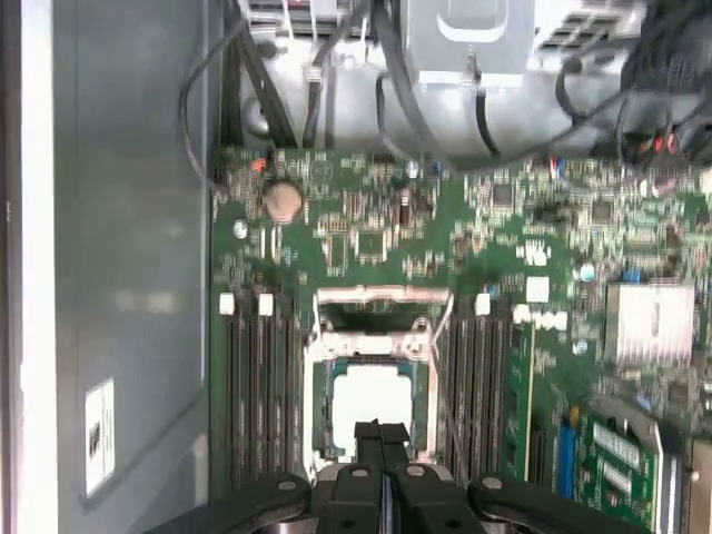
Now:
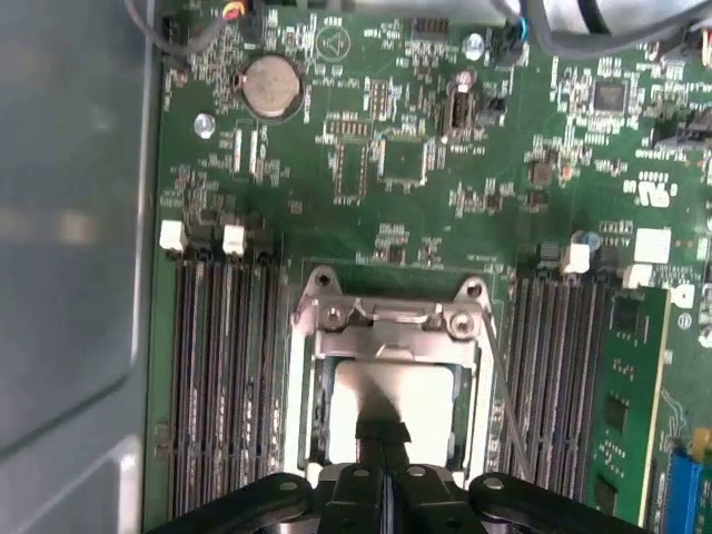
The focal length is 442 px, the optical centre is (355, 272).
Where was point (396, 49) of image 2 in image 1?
[362, 171]
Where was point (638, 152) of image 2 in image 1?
[523, 230]
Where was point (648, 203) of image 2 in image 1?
[532, 263]
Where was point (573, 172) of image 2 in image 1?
[482, 246]
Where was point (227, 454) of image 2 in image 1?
[265, 442]
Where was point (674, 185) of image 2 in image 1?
[549, 250]
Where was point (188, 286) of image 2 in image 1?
[234, 335]
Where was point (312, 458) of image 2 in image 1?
[321, 444]
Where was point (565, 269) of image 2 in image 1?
[476, 312]
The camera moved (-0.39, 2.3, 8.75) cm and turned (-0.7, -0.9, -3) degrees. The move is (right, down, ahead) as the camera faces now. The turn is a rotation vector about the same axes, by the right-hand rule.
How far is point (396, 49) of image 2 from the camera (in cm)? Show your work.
Same point in image 1: (362, 171)
Lens distortion: small
Corrected for the turn = (362, 171) rotated by (0.7, 0.9, 3) degrees = (374, 166)
Parallax in y = 166 - 49 = 117 px
Pixels from centre = 166 - 272 = -106 px
Depth = (focal length * move down - pixels from centre * move ahead) / parallax = (442 * 2.3 - (-106) * 8.75) / 117 = (1016.6 - (-927.5)) / 117 = 1944.1 / 117 = 16.6 cm
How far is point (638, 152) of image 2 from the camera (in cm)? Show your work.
Same point in image 1: (523, 230)
Lens distortion: small
Corrected for the turn = (523, 230) rotated by (0.7, 0.9, 3) degrees = (533, 233)
Parallax in x = 533 - 638 = -105 px
Pixels from centre = 533 - 355 = 178 px
Depth = (focal length * move right - pixels from centre * move ahead) / parallax = (442 * (-0.39) - 178 * 8.75) / (-105) = (-172.38 - 1557.5) / (-105) = -1729.88 / (-105) = 16.5 cm
